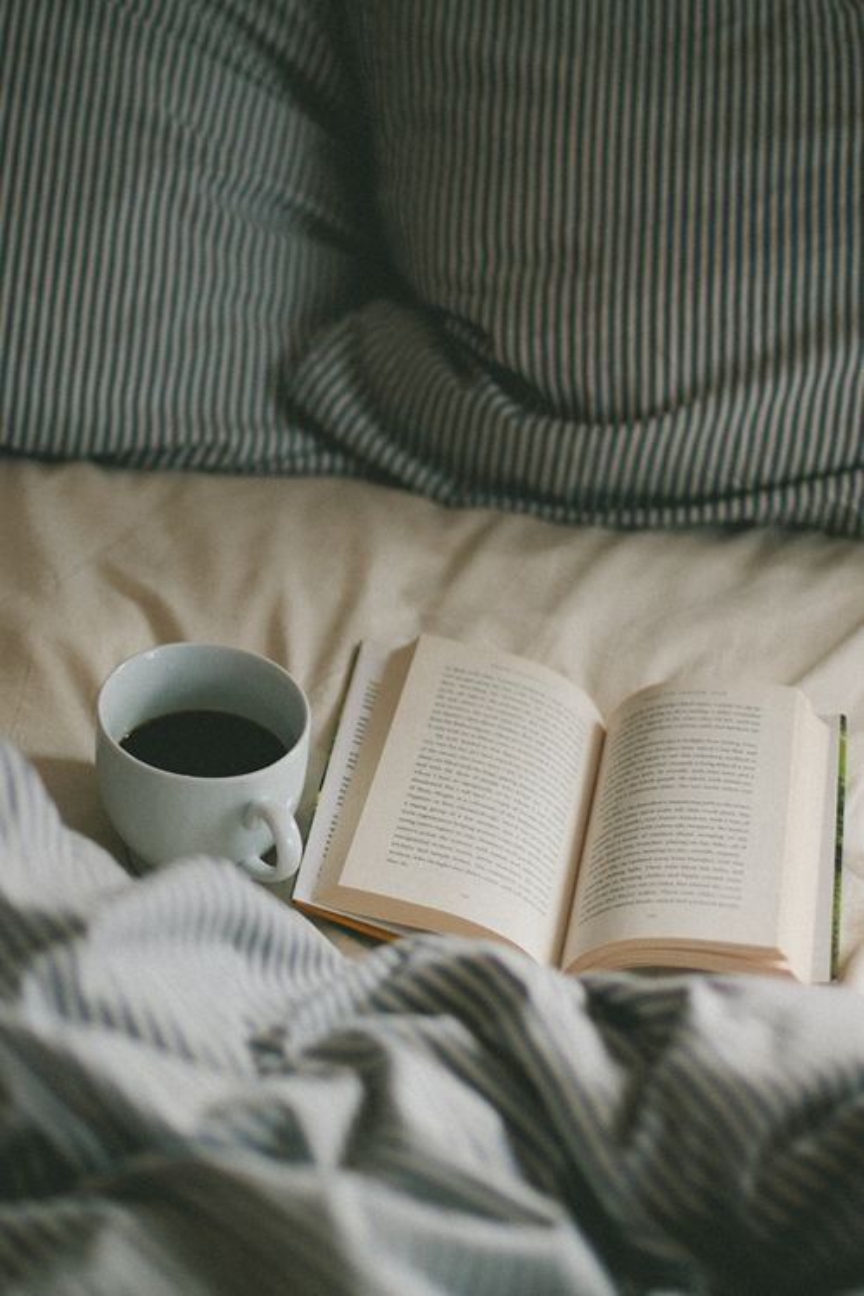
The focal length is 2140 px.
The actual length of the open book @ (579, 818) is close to 10 in.
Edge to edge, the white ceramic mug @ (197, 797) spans 4 in.
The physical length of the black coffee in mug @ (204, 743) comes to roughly 3 in.
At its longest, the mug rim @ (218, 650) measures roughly 4 in.
